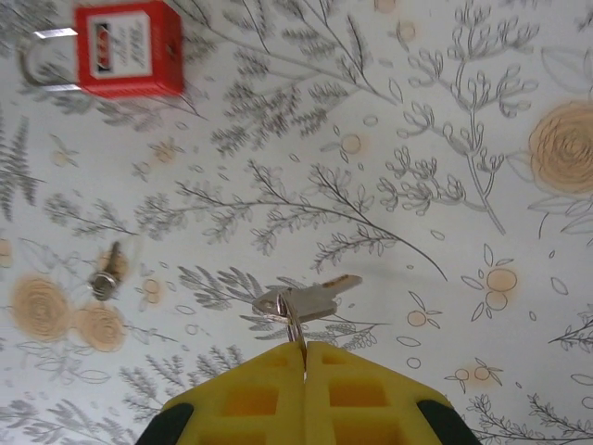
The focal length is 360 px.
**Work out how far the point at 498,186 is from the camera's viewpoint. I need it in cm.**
It's about 16.2 cm away.

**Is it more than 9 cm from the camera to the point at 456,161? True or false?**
True.

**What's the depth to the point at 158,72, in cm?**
I'd estimate 16.3 cm.

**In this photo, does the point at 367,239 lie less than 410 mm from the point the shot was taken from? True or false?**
True.

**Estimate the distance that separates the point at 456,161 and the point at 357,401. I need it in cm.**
~12.7 cm

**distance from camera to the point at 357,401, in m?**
The point at 357,401 sits about 0.072 m away.

